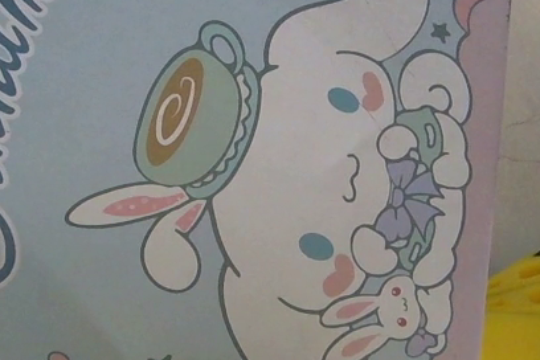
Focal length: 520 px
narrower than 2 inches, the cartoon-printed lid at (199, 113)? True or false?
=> True
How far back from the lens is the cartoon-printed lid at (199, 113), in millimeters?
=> 103 millimeters
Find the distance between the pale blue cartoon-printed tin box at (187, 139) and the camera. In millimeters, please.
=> 102 millimeters
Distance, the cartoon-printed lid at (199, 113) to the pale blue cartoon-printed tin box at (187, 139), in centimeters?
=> 0.6 centimeters
